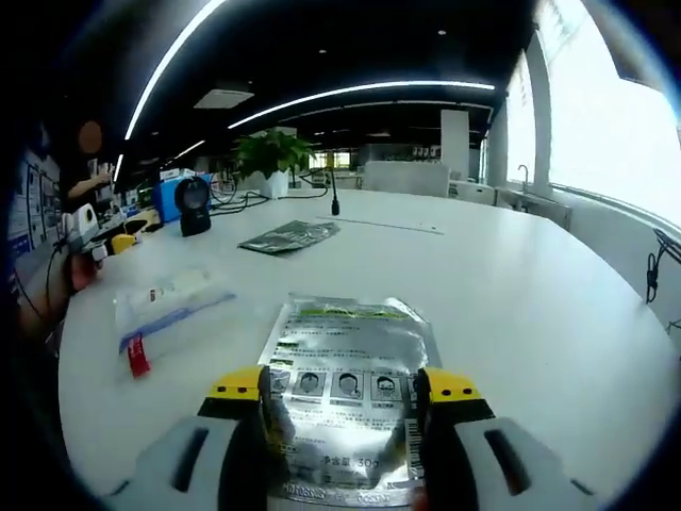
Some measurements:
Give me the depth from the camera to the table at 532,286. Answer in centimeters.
The table at 532,286 sits about 21.2 cm away.
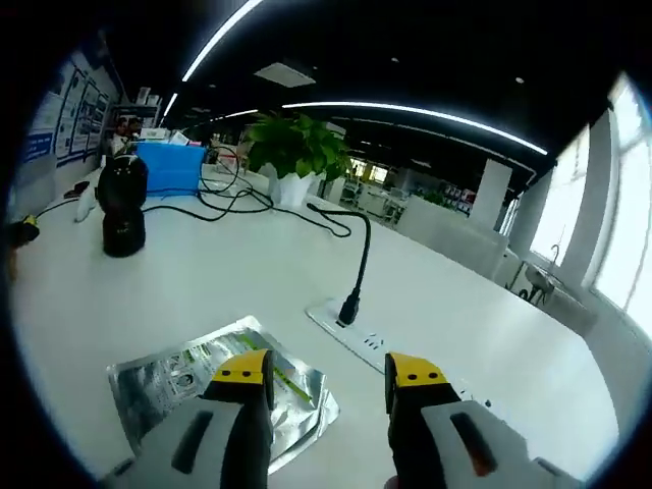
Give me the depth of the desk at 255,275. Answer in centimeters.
The desk at 255,275 sits about 27.1 cm away.
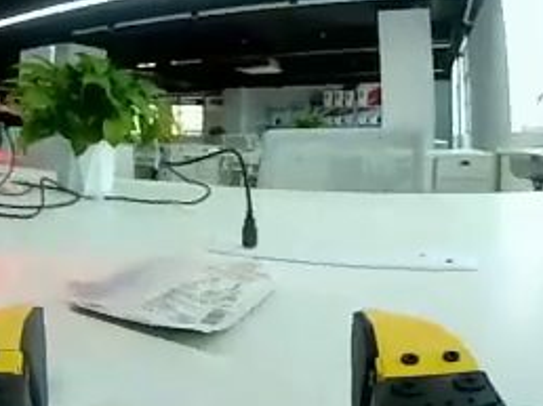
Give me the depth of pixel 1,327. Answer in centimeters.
Pixel 1,327 sits about 8.6 cm away.
